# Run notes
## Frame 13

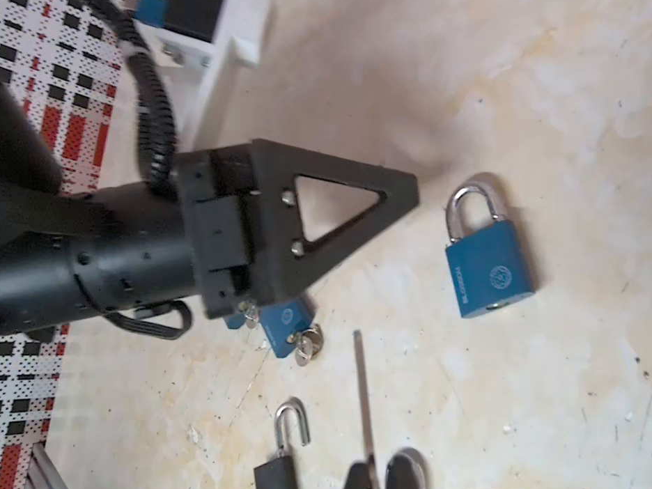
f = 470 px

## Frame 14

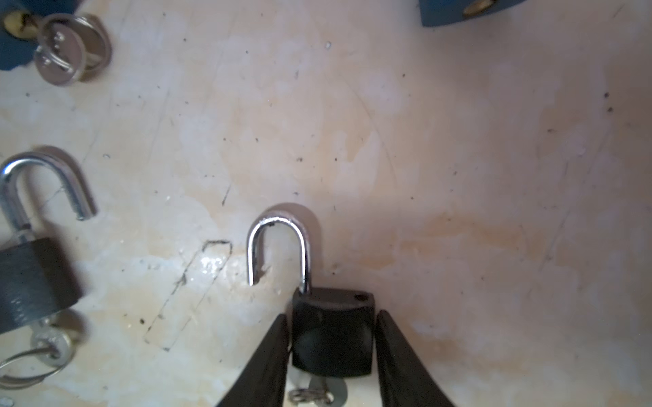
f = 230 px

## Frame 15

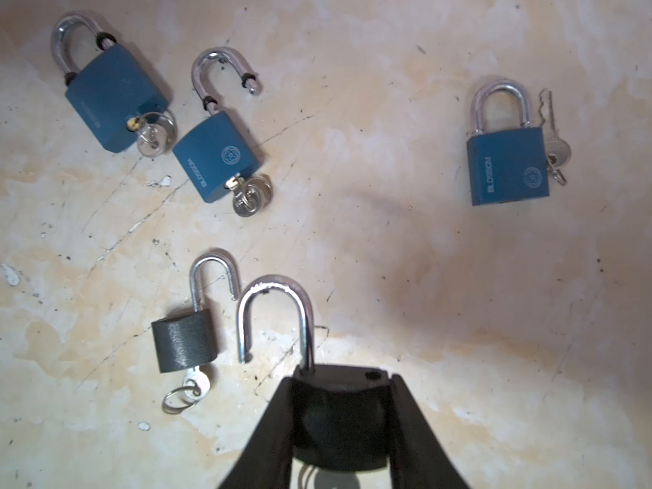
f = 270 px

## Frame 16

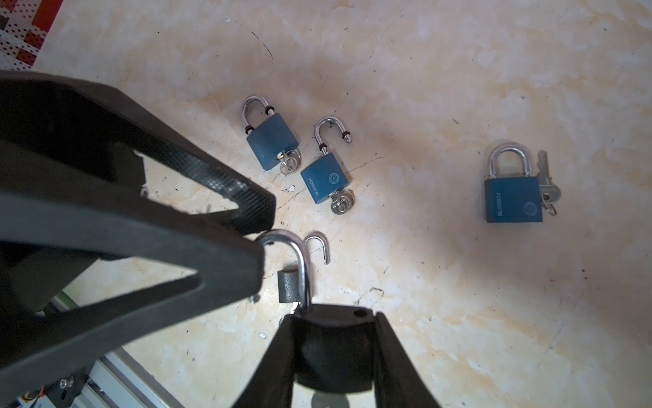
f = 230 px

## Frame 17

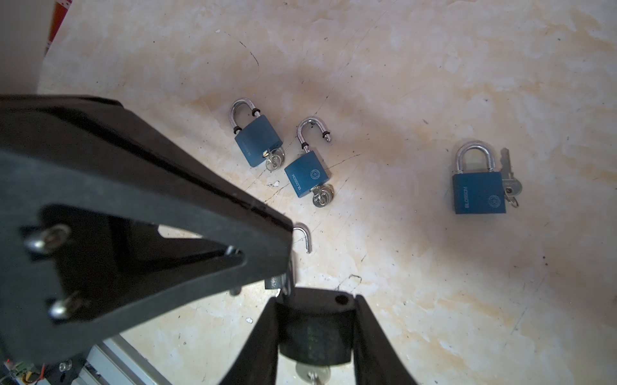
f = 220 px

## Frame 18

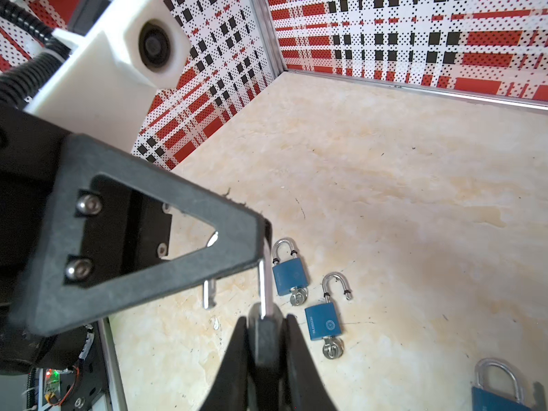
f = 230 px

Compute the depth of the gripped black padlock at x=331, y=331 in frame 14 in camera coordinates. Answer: 3.3in
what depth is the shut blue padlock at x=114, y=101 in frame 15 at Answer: 6.2in
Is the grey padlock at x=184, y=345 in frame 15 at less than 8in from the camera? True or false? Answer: True
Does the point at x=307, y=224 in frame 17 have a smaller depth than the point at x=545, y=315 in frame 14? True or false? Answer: False
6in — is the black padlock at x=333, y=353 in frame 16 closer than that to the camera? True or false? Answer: True
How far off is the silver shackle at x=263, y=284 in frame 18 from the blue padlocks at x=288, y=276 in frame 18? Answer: 10.3in
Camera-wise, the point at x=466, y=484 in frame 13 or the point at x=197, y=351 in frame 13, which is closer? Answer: The point at x=466, y=484 in frame 13
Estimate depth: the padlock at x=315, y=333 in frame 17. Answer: 3.3in
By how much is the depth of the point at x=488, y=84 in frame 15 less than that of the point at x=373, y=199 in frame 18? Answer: 8.8in
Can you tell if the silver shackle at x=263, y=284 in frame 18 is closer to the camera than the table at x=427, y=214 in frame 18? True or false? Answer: True
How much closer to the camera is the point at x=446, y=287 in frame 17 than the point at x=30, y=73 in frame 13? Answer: 21.4in
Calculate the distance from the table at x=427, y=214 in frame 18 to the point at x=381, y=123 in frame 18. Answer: 8.1in
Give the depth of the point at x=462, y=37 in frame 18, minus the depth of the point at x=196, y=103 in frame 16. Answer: 5.4in
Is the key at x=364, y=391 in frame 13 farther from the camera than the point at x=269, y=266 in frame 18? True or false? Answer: True
